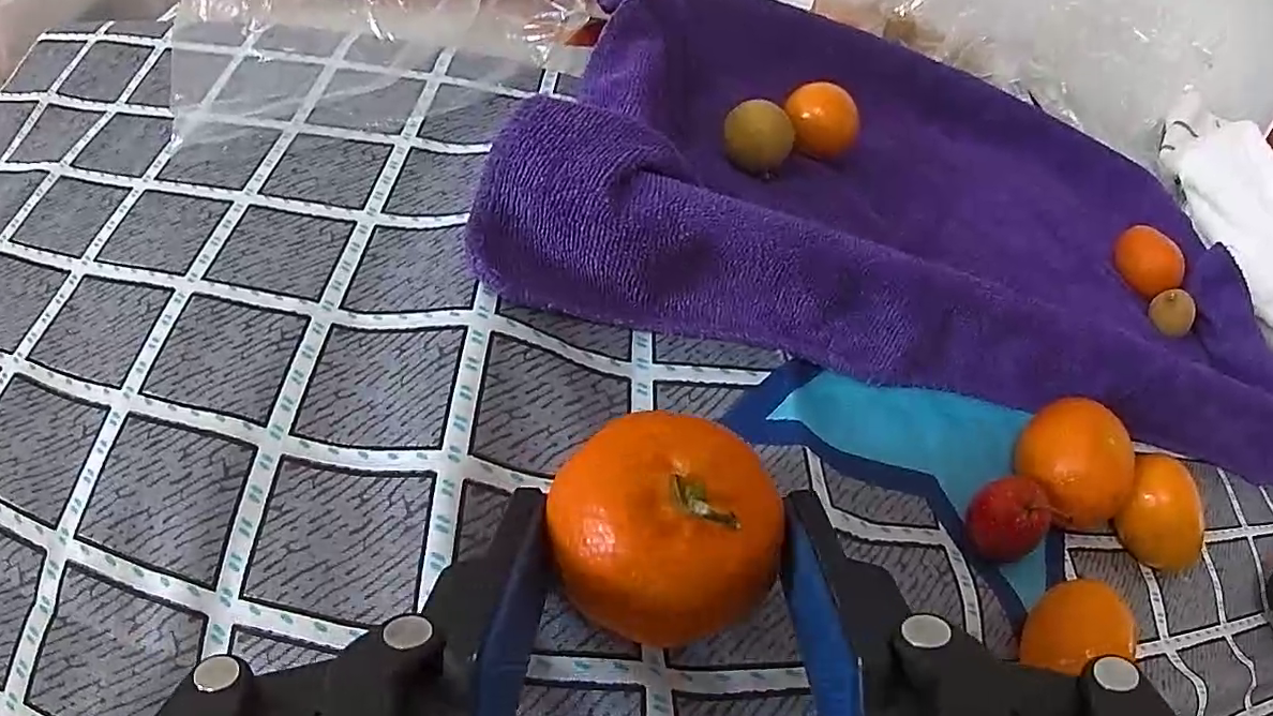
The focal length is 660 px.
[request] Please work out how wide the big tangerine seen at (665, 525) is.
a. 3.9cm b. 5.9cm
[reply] a.
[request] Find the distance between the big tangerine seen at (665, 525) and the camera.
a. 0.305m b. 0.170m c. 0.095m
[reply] c.
